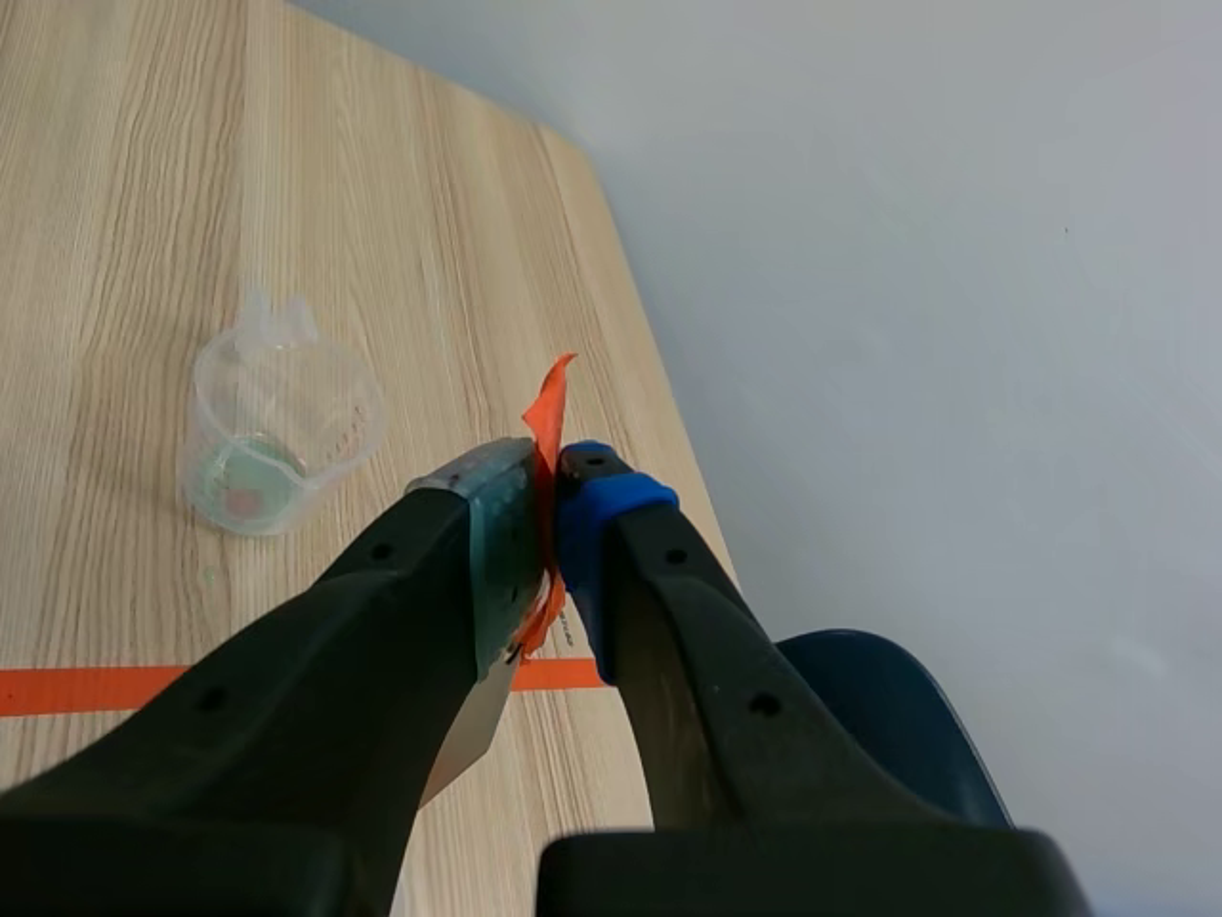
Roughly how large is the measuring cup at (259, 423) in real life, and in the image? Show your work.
Physical size ≈ 10.9 cm
Opposite edges: (186, 493), (341, 346)
Apparent size = √((341 - 186)² + (493 - 346)²) = 214 px
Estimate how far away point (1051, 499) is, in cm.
102.3
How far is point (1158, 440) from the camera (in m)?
0.931
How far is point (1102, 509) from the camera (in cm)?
100.9
